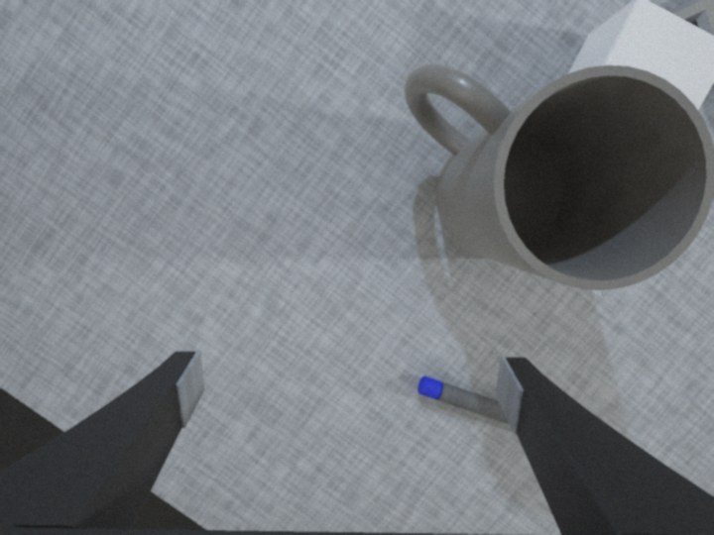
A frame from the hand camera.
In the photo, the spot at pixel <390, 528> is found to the right of the gripper.
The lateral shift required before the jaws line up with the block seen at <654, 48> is 0.126 meters right.
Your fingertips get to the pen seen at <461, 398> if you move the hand 0.058 meters right, 0.067 meters down and 0.079 meters forward.
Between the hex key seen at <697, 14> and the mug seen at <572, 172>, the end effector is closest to the mug.
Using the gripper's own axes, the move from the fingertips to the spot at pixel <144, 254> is 0.111 meters left, 0.005 meters up and 0.107 meters forward.
